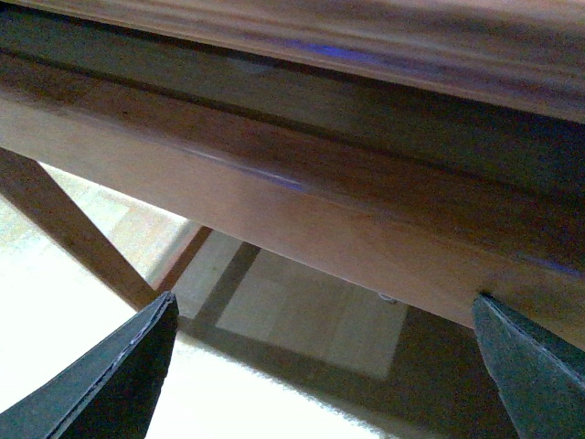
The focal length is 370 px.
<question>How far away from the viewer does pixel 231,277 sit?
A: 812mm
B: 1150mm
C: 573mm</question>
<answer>A: 812mm</answer>
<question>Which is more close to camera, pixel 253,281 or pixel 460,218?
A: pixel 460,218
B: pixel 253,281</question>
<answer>A: pixel 460,218</answer>
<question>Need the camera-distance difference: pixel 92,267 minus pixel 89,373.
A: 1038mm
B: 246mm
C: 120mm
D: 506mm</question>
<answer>D: 506mm</answer>
